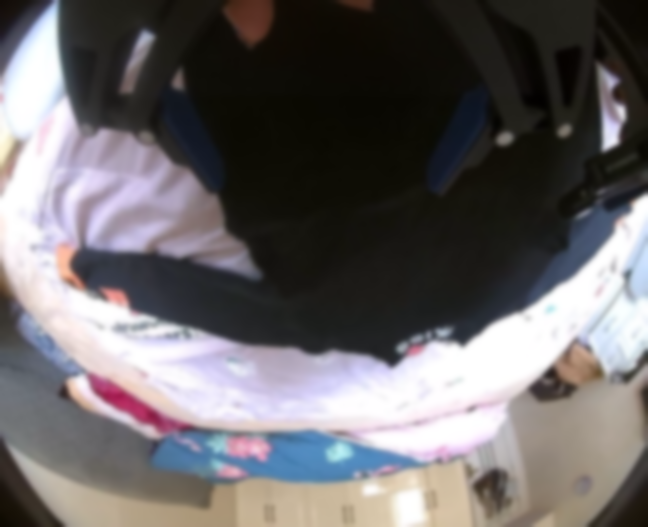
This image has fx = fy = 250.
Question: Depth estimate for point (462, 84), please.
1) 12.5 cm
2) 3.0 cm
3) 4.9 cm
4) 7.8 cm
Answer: 1) 12.5 cm

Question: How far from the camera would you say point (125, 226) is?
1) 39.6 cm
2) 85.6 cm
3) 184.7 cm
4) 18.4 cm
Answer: 4) 18.4 cm

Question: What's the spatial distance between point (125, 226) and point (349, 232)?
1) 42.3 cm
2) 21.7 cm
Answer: 2) 21.7 cm

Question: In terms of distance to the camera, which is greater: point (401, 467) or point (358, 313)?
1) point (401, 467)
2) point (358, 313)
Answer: 1) point (401, 467)

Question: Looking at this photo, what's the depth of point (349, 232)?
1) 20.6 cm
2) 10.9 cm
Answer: 1) 20.6 cm

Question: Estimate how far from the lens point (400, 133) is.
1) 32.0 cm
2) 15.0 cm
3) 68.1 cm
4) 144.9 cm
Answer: 2) 15.0 cm

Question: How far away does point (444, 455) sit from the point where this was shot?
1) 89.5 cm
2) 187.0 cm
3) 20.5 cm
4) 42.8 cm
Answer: 1) 89.5 cm

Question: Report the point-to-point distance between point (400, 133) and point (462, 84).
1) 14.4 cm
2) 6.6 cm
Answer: 2) 6.6 cm

